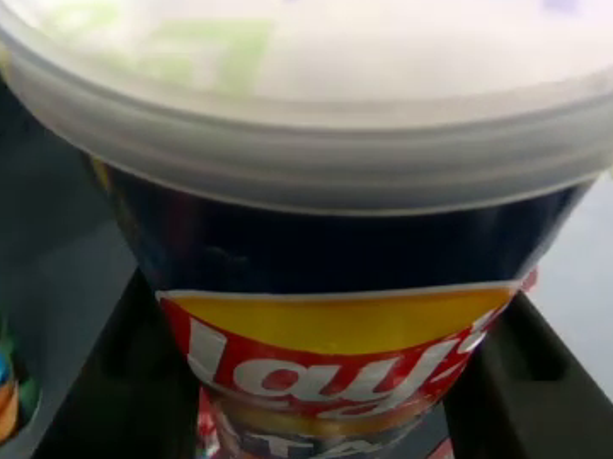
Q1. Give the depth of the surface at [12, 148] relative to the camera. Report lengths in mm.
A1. 464 millimeters

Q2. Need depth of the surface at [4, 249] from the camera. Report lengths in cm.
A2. 38.1 centimeters

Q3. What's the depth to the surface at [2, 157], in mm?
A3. 455 millimeters

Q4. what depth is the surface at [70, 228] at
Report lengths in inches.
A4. 15.8 inches

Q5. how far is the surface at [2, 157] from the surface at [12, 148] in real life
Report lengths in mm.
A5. 13 millimeters

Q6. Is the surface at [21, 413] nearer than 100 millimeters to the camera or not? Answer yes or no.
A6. no

